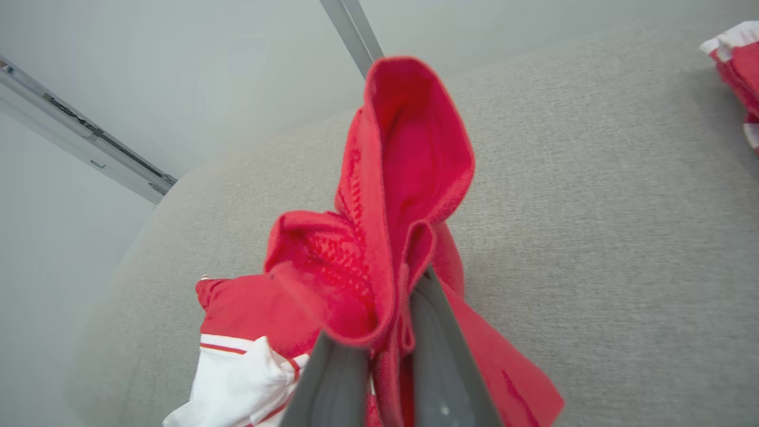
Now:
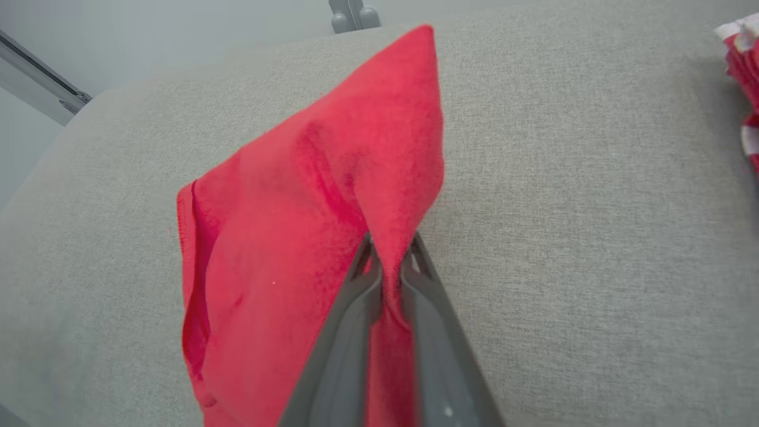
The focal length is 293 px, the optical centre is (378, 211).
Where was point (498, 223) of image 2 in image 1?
[527, 237]
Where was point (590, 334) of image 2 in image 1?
[625, 325]
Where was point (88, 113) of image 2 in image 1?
[178, 190]
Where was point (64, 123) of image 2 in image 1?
[156, 201]
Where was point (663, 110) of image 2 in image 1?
[668, 122]
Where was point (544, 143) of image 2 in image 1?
[560, 165]
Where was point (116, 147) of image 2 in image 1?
[205, 214]
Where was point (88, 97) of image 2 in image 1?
[171, 178]
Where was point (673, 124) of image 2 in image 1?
[679, 133]
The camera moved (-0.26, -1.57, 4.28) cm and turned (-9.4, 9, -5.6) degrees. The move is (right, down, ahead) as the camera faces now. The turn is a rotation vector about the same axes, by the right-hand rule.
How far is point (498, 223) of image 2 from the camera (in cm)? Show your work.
Same point in image 1: (527, 237)
Lens distortion: small
Corrected for the turn = (527, 237) rotated by (9.4, -9, 5.6) degrees = (472, 200)
Shift in x = 472 - 498 = -26 px
Pixels from centre = 472 - 378 = 94 px
Depth = (focal length * move right - pixels from centre * move ahead) / shift = (293 * (-0.26) - 94 * 4.28) / (-26) = (-76.18 - 402.32) / (-26) = -478.5 / (-26) = 18.4 cm
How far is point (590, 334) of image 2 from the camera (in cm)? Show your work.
Same point in image 1: (625, 325)
Lens distortion: too large to triangulate
Estimated depth ≈ 15.2 cm
